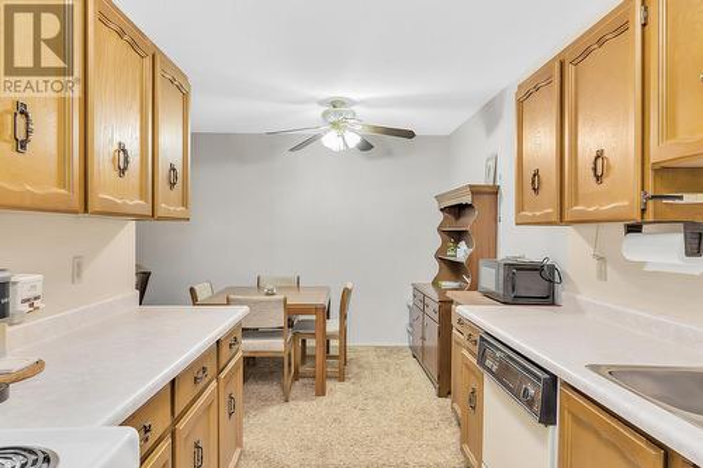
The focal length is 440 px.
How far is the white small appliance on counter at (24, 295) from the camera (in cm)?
143.5
